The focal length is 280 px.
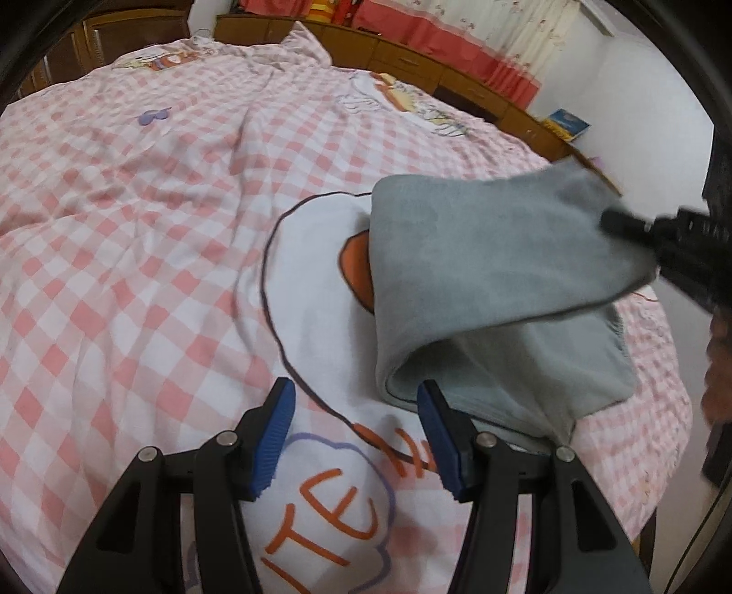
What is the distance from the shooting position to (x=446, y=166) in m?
0.350

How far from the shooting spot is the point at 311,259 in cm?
18.4

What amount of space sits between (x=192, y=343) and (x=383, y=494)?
0.117 meters

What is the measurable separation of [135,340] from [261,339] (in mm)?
72

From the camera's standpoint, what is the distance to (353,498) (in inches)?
3.94

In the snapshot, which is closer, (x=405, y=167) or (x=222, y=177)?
(x=222, y=177)

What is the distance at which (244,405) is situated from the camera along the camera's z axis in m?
0.112

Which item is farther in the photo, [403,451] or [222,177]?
[222,177]

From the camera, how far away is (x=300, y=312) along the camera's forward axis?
154 millimetres

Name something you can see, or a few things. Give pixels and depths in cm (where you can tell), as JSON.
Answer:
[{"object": "pink checked bedspread", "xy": [137, 220], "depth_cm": 16.5}, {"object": "grey pants", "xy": [494, 274]}]

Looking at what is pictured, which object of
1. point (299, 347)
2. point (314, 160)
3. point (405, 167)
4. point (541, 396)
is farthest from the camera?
point (405, 167)

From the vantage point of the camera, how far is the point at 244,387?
0.116m

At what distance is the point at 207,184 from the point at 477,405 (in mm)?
266

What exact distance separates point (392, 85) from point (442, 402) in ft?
3.562

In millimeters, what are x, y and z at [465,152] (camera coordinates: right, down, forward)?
(196, -285, 412)

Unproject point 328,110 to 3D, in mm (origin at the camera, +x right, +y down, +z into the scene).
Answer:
(-39, -298, 334)

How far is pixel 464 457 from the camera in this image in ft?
0.232

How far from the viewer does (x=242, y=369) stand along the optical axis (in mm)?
121
